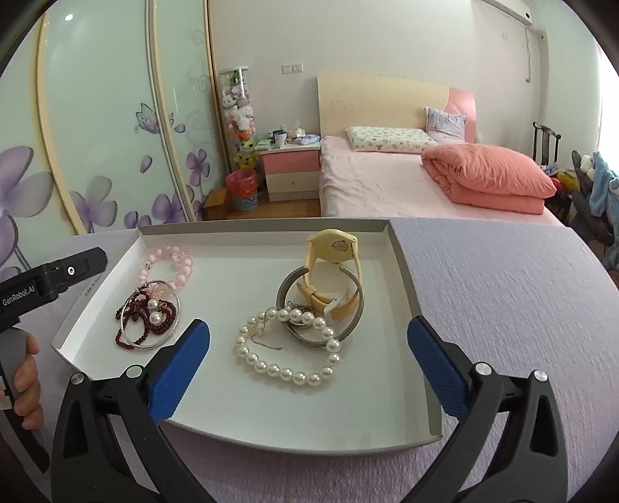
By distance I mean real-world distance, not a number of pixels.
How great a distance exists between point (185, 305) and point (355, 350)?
159 millimetres

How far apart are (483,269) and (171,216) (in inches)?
59.31

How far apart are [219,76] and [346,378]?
87.06 inches

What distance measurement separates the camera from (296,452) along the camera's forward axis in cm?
8.4

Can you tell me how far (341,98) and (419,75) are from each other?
30.70 inches

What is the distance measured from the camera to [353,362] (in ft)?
0.507

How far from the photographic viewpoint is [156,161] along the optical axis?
1086 mm

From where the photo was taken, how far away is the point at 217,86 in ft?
5.240

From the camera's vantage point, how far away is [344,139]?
175.6cm

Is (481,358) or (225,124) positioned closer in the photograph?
(481,358)

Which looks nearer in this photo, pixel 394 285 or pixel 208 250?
pixel 394 285

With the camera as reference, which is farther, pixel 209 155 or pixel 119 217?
pixel 209 155

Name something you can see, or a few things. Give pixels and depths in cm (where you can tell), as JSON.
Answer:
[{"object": "nightstand", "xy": [292, 170], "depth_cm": 179.6}, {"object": "pink bed", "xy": [387, 186], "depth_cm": 109.0}, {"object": "white pearl bracelet", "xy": [286, 373]}, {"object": "purple cloth", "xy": [503, 310], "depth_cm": 16.8}, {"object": "white tray", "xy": [403, 272], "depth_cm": 18.6}, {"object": "grey open bangle", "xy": [286, 286]}]

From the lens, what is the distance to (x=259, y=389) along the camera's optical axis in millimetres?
142

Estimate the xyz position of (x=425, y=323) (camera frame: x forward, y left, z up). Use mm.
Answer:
(92, -51, -32)

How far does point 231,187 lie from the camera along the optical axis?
1759mm

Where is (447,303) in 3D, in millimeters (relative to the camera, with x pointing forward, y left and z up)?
(187, -126, -47)

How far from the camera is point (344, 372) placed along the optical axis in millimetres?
149
